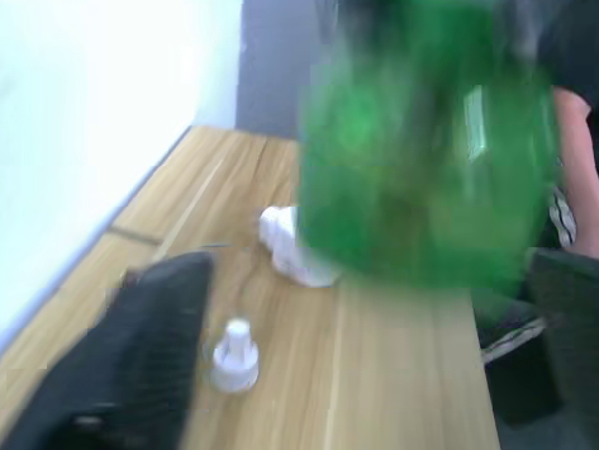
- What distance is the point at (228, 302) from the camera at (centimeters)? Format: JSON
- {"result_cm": 35.2}
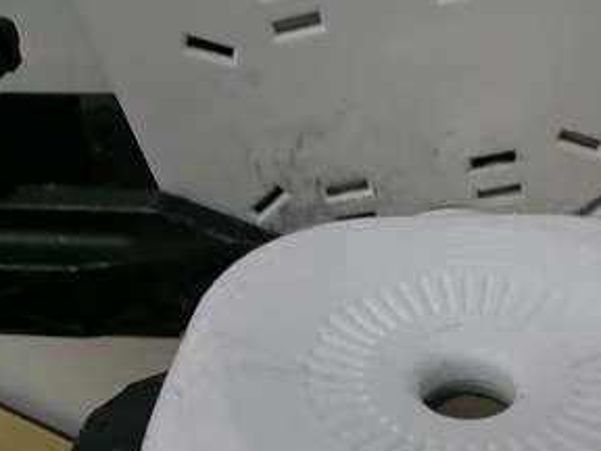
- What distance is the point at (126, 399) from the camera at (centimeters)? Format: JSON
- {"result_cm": 8.4}
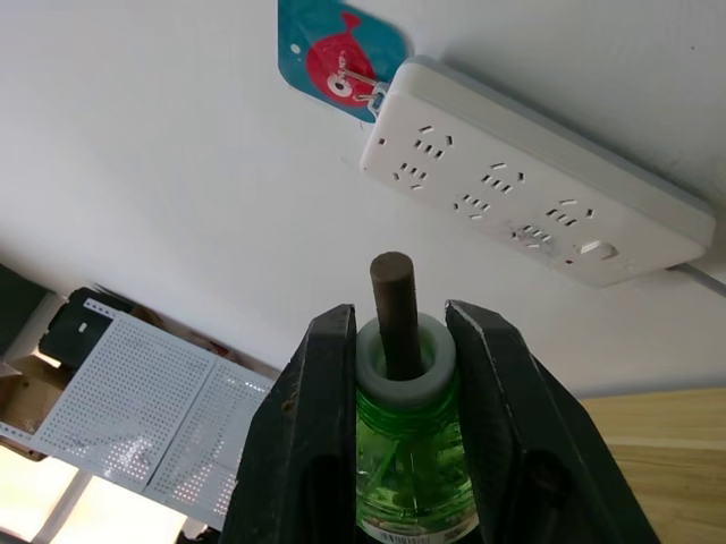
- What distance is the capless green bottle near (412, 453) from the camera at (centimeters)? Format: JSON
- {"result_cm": 8.7}
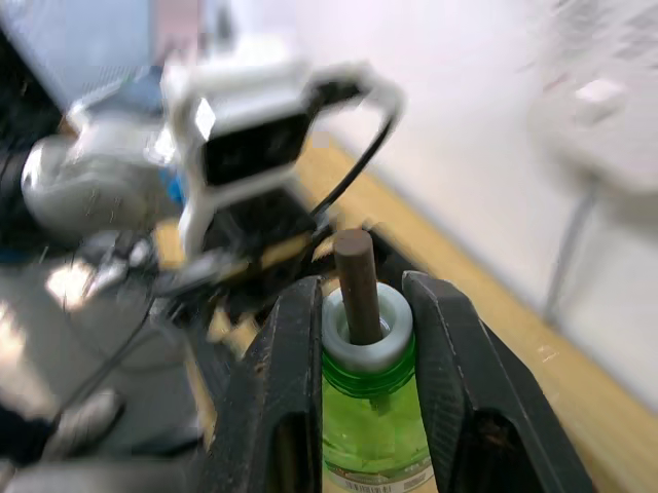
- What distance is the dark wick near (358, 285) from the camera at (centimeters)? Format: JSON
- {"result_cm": 8.1}
